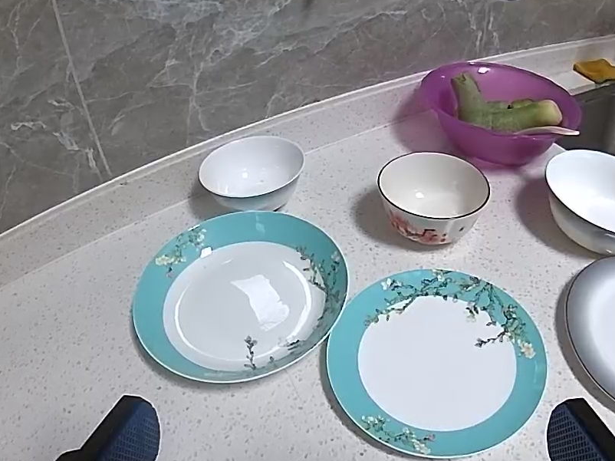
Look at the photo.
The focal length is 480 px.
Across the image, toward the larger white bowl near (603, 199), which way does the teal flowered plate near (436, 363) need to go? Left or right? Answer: right
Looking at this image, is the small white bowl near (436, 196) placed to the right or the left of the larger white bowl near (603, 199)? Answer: left
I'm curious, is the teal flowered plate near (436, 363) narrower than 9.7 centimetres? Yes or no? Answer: no
